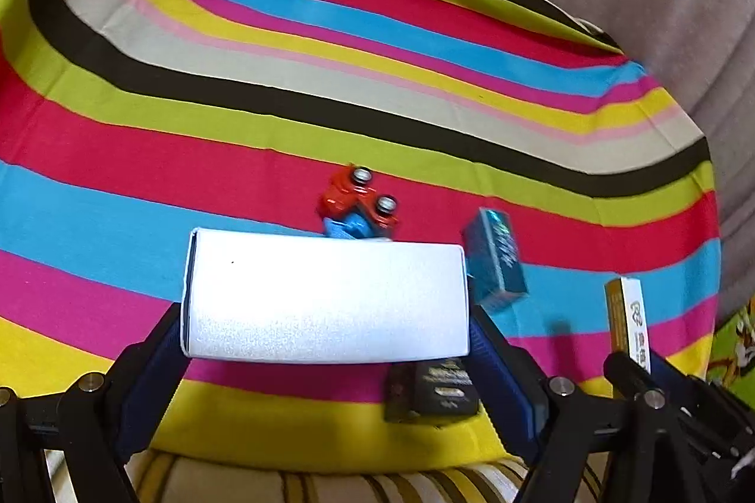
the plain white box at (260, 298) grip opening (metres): 0.034
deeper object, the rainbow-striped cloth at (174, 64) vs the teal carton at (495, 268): rainbow-striped cloth
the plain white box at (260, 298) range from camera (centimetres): 9.4
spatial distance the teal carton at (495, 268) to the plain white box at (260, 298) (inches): 7.1
